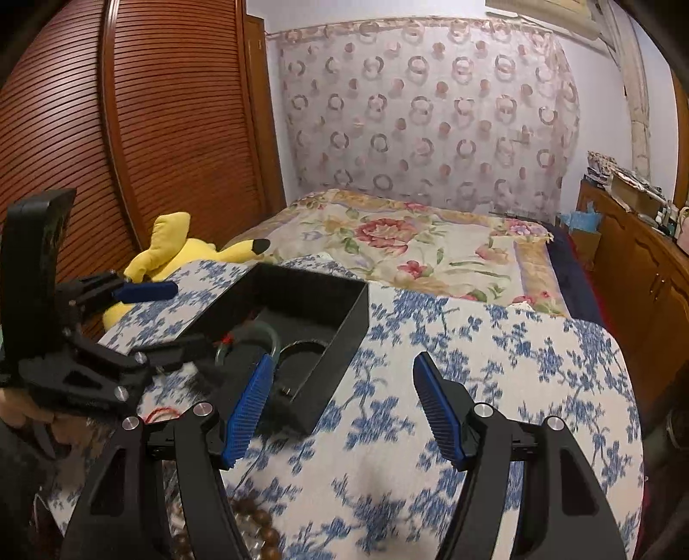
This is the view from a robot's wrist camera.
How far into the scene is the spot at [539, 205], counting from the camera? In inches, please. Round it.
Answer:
Depth: 58 inches.
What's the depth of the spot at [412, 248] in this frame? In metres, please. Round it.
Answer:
Approximately 0.95 metres.
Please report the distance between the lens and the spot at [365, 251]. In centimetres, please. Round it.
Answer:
Maybe 95 centimetres.
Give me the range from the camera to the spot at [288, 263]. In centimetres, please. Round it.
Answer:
I'd say 78 centimetres.
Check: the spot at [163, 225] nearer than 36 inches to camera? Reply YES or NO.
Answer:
YES
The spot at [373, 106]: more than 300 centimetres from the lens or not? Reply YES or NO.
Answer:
NO
